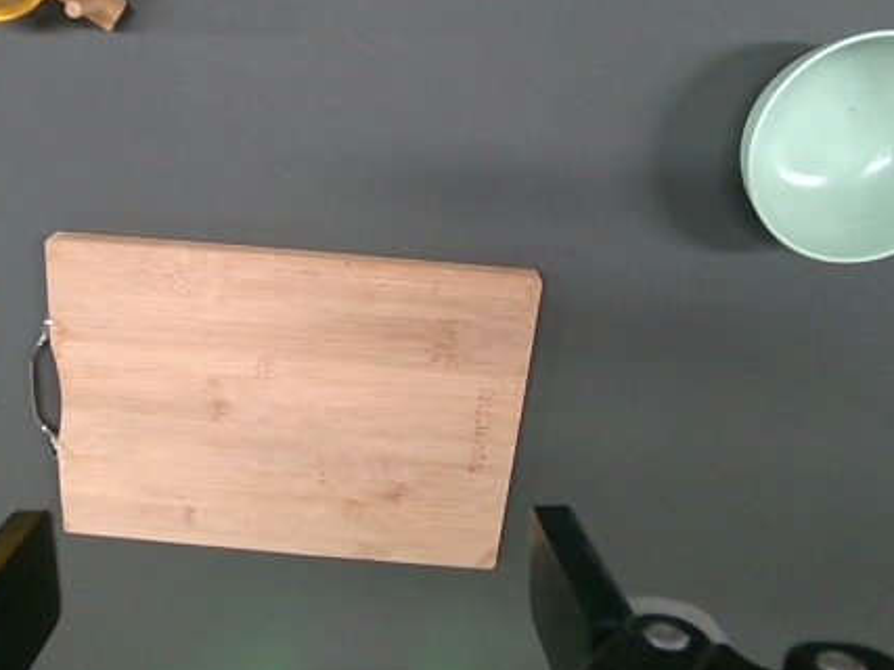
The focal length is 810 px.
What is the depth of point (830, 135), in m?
0.50
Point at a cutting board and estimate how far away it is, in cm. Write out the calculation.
Pixel: (310, 403)
Endpoints: (58, 382), (517, 420)
Apparent span = sqrt((517 - 58)^2 + (420 - 382)^2) = 461 px
Actual span: about 32.5 cm
Distance = focal length * actual span / apparent span = 810 * 32.5 / 461 = 57.1 cm
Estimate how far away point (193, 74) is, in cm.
51.2
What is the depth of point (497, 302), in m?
0.54
